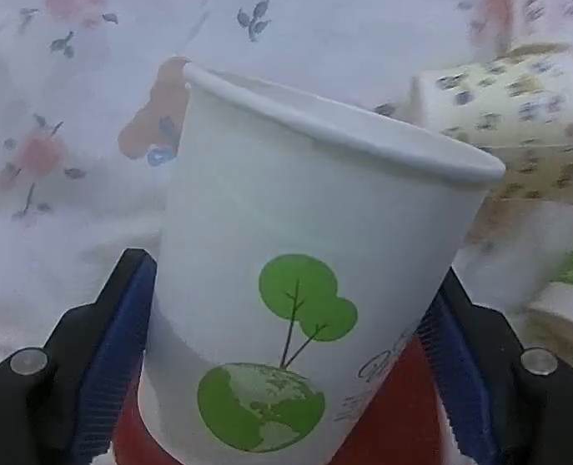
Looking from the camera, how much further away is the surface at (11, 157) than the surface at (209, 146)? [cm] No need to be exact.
13 centimetres

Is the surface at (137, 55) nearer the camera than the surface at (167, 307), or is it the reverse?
the surface at (167, 307)

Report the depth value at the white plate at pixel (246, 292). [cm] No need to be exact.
I can't find the white plate in this picture.

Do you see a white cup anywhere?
yes

